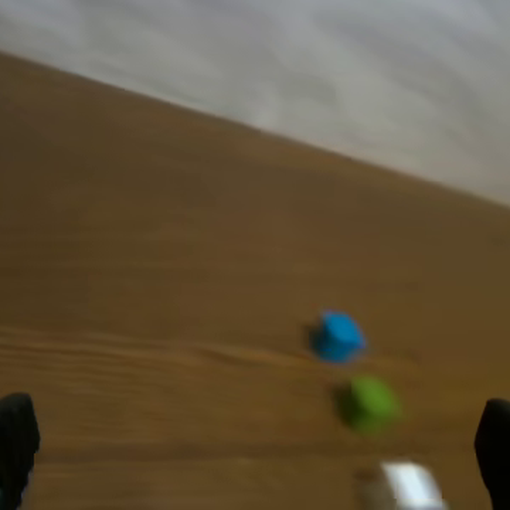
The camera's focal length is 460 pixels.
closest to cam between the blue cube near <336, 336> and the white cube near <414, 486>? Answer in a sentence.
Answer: From the camera's viewpoint, the closer of the blue cube near <336, 336> and the white cube near <414, 486> is the white cube.
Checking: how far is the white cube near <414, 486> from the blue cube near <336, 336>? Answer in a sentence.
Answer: A string stretched from the white cube near <414, 486> to the blue cube near <336, 336> would measure 0.114 m.
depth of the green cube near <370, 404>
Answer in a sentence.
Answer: Along the camera's viewing axis, the green cube near <370, 404> is 0.313 m out.
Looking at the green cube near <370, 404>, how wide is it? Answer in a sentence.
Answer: The width across the green cube near <370, 404> works out to 0.041 m.
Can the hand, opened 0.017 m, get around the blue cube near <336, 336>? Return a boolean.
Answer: false
